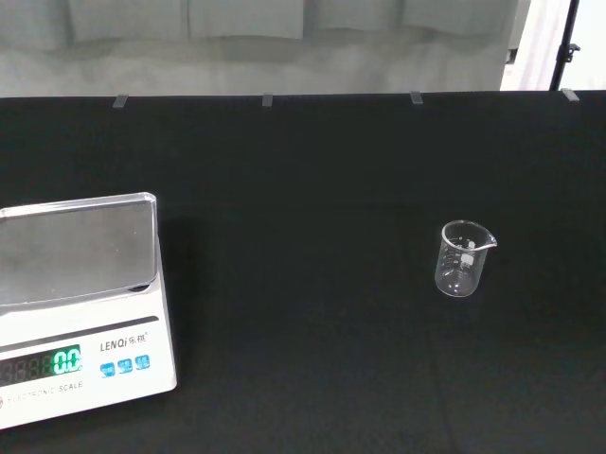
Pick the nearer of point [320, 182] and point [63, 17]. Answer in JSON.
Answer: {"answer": "point [320, 182]"}
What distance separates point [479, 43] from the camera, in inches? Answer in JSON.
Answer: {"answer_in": 54.1}
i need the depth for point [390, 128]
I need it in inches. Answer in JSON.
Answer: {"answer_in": 38.4}
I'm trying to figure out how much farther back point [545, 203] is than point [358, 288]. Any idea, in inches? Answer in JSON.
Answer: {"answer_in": 5.1}
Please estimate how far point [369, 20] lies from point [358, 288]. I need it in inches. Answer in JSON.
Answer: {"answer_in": 32.3}
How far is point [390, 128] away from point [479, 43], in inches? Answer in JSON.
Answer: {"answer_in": 21.7}
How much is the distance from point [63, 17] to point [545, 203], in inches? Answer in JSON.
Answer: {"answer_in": 39.2}
